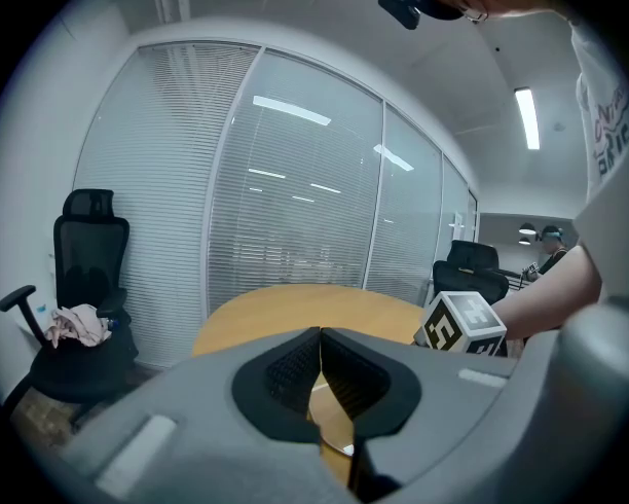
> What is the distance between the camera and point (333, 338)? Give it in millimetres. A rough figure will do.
90 mm.
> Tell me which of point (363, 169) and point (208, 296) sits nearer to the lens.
Point (208, 296).
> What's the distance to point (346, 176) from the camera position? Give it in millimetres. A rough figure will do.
1015 mm.
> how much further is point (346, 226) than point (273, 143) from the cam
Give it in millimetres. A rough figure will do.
262 mm.
